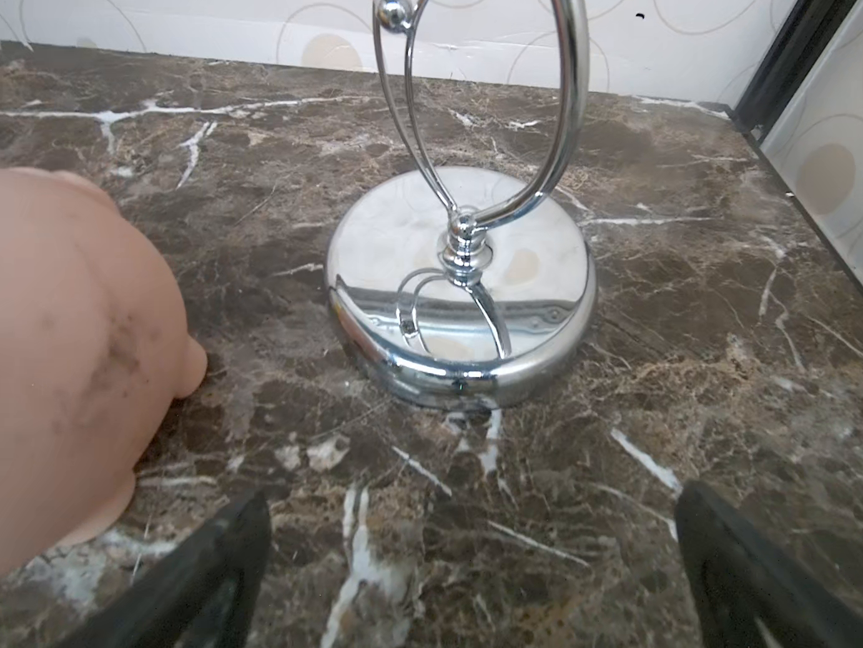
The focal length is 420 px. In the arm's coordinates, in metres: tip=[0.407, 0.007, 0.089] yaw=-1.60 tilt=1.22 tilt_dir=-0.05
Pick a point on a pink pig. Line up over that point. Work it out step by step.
Pink pig: at (4, 352)
Spot straight below the gripper: (455, 579)
Gap right in the image ≈ -0.109 m
Gap up in the image ≈ 0.023 m
Image right, in the arm's axes = (cos(yaw), sin(yaw)) = (cos(-1.60), sin(-1.60)) = (-0.029, -1.000)
Image up, in the arm's axes = (-sin(yaw), cos(yaw)) = (1.000, -0.029)
Move = gap right × image right + gap up × image up = -0.109 × (-0.029, -1.000) + 0.023 × (1.000, -0.029) = (0.026, 0.108) m
Target = tip + move = (0.407, 0.007) + (0.026, 0.108) = (0.433, 0.115) m
Length of the move = √(0.026² + 0.108²) = 0.111 m
Already lined up (within 0.02 m)? 0.111 ≥ 0.02, so no
